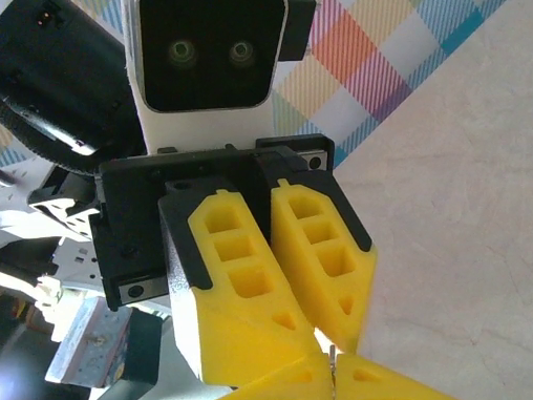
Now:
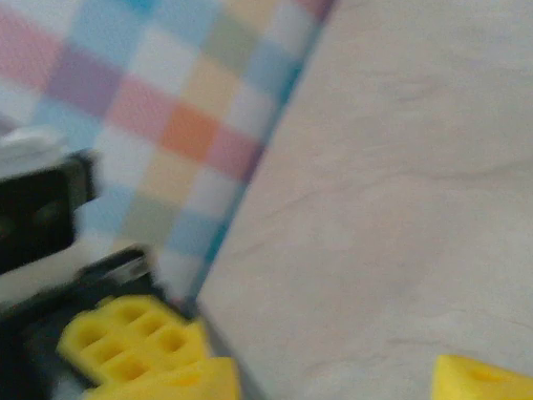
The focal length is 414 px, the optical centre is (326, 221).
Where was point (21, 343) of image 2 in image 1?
moved
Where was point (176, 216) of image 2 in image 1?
[301, 127]
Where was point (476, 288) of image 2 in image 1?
out of view
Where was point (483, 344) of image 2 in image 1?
out of view
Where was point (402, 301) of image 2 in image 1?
[514, 299]
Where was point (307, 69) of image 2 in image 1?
[488, 21]
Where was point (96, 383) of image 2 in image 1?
moved
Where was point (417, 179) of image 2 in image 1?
out of view
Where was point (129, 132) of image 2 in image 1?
hidden
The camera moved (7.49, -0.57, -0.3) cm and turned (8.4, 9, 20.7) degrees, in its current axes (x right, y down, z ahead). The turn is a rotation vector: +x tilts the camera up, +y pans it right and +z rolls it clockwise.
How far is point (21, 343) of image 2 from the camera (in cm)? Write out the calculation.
In image 1: it moved, so can't triangulate
Estimated depth ≈ 16.3 cm
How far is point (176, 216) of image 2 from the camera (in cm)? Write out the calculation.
In image 1: (301, 127)
Lens distortion: small
Without the rotation = (301, 127) rotated by (-8.4, -9, -20.7) degrees = (216, 213)
Shift in x = 216 - 176 = 40 px
Pixels from centre = 216 - 326 = -110 px
Depth = (focal length * move right - pixels from centre * move ahead) / shift = (414 * 7.49 - (-110) * (-0.3)) / 40 = (3100.86 - 33) / 40 = 3067.86 / 40 = 76.7 cm
